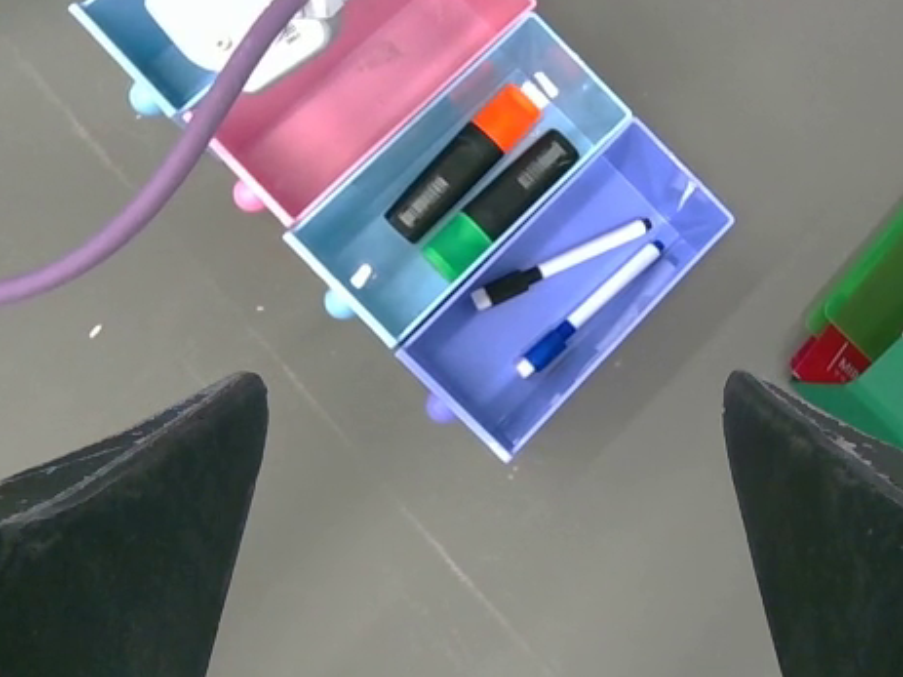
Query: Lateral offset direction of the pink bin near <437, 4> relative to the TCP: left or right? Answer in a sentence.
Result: With the gripper as reference, the pink bin near <437, 4> sits to the left.
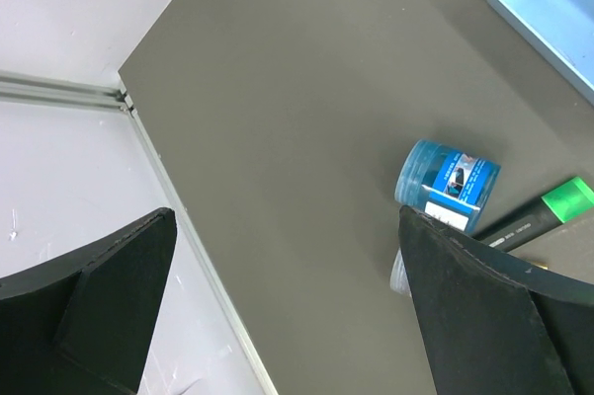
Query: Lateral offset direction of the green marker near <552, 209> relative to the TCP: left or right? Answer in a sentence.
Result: With the gripper as reference, the green marker near <552, 209> sits to the right.
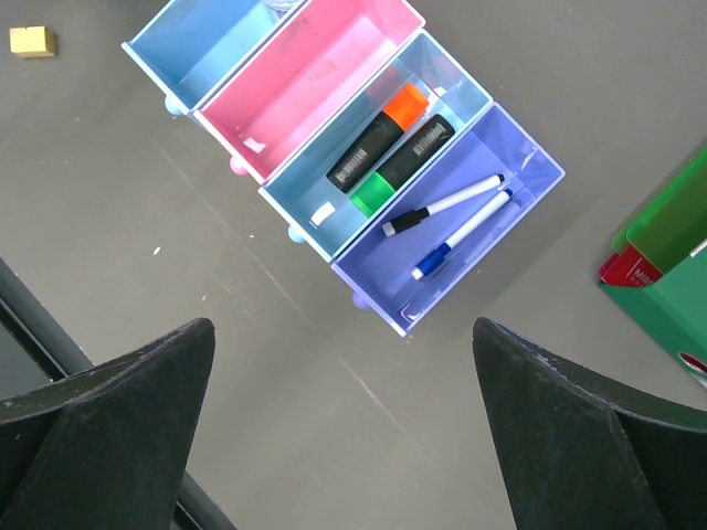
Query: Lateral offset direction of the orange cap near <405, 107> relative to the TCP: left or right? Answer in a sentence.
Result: With the gripper as reference, the orange cap near <405, 107> sits to the right.
